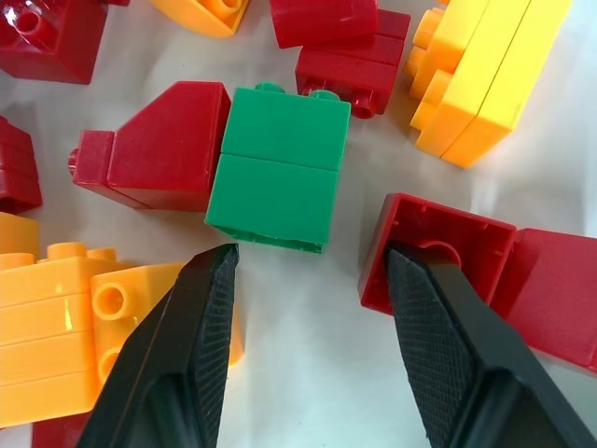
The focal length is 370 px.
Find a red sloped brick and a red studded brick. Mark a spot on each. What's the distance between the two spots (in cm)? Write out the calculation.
Red sloped brick: at (154, 147), depth ≈ 9.5 cm
Red studded brick: at (350, 66), depth ≈ 10.5 cm
Gap in the image plane ≈ 5.8 cm
Depth gap = 10.5 - 9.5 = 1.0 cm
Straight-line distance = √(gap in the image plane² + depth gap²) = √(5.8² + 1.0²) = 5.9 cm
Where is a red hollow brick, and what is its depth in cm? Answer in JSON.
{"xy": [435, 257], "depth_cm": 9.2}
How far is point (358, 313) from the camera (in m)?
0.11
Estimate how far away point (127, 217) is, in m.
0.12
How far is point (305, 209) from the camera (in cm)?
8.7
